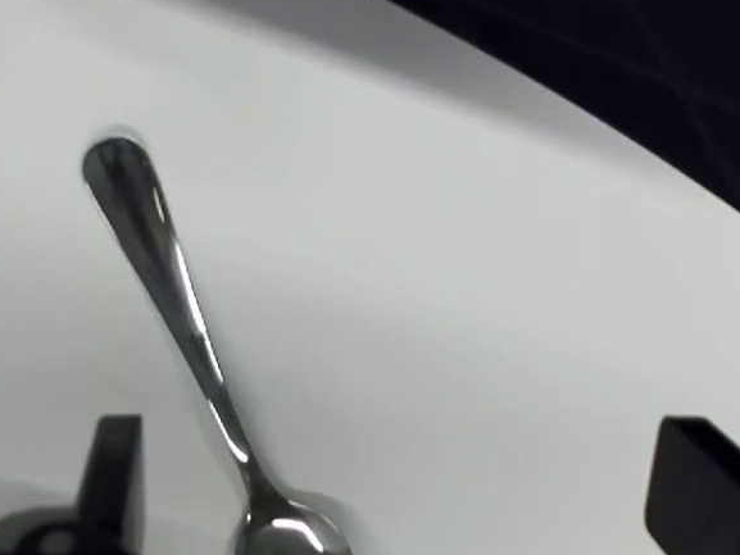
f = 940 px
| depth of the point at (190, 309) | 0.27 m |
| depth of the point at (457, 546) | 0.31 m |
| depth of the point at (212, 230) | 0.26 m |
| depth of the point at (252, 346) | 0.27 m |
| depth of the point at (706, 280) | 0.31 m |
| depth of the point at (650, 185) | 0.30 m |
